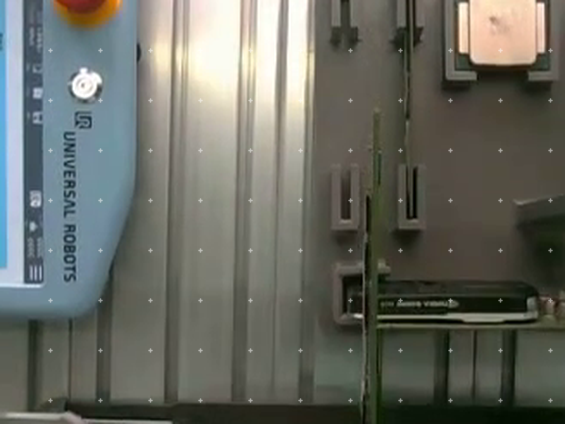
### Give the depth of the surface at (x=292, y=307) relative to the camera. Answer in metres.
0.397 meters.

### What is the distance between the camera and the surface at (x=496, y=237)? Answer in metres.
0.385 meters.

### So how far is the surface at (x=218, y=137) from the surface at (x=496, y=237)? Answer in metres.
0.172 meters.

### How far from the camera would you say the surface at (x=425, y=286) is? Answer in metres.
0.338 meters.

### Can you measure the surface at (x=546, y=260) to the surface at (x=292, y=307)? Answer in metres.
0.150 meters.

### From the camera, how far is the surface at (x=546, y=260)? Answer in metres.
0.383 meters.

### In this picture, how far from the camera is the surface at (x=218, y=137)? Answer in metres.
0.408 meters.

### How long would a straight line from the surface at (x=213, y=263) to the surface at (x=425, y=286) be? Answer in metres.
0.130 meters.

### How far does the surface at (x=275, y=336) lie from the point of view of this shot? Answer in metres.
0.396 meters.

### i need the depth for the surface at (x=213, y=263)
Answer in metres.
0.402 meters.

